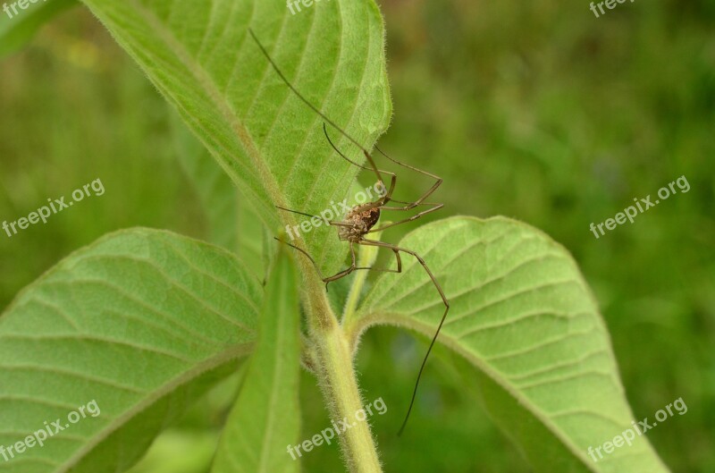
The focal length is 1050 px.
How long is the spider, measured along its longest visible side? Roughly is fine.
=> The length of the spider is about 6 centimetres.
How far is it from the green leaf at [220, 200] over to the spider at [370, 215]? Roughly is fine.
=> Going straight from the green leaf at [220, 200] to the spider at [370, 215] covers 2 centimetres.
